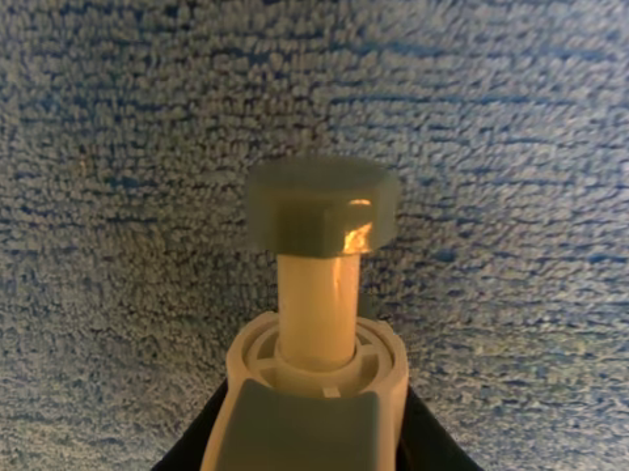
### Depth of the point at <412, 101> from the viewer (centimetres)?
Approximately 7.4 cm.

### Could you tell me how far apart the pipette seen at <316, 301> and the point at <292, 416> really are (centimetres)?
Approximately 1.8 cm.

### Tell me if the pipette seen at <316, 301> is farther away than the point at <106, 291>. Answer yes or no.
No.

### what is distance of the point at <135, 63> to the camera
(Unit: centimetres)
Approximately 7.2 cm.

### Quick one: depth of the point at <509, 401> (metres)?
Approximately 0.100 m.

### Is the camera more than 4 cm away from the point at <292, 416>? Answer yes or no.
Yes.

